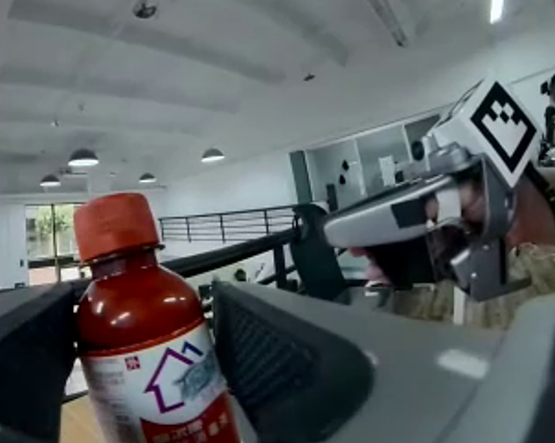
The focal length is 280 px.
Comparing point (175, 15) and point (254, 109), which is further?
point (254, 109)

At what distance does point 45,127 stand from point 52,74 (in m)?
1.89

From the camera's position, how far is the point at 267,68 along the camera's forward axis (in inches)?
206.58

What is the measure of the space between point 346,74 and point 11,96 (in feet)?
22.15

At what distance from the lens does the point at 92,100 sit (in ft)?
13.17

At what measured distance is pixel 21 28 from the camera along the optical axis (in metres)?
1.78

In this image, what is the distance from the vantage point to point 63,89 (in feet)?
10.74

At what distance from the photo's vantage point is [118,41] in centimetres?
277.3

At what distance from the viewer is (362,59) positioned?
554.7 cm

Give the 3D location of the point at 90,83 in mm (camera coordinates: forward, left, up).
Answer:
(3614, 3072, 2368)

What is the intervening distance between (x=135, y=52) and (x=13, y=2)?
195.8 centimetres

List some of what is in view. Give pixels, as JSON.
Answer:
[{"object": "bottle", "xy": [155, 396]}]

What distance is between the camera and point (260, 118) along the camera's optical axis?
6.73 meters

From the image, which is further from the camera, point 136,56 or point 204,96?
point 204,96

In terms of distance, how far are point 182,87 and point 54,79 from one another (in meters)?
2.57

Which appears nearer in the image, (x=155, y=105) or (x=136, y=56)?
(x=136, y=56)

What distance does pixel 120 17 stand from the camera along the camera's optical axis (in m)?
2.42

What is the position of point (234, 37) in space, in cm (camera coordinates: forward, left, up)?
(380.0, 46.6, 284.3)
